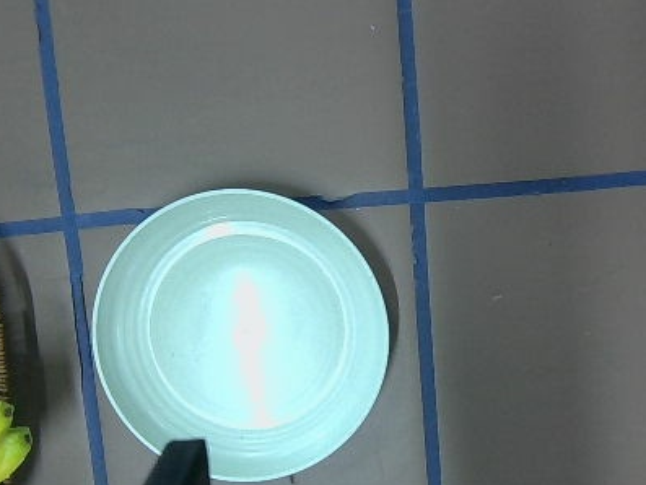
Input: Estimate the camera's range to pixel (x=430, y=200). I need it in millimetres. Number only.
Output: 509
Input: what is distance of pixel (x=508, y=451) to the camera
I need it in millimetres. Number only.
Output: 522
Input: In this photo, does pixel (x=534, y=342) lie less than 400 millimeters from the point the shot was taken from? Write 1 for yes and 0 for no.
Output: 0
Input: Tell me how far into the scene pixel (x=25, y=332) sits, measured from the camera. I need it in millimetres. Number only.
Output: 547
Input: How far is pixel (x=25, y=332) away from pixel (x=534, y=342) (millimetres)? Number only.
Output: 354
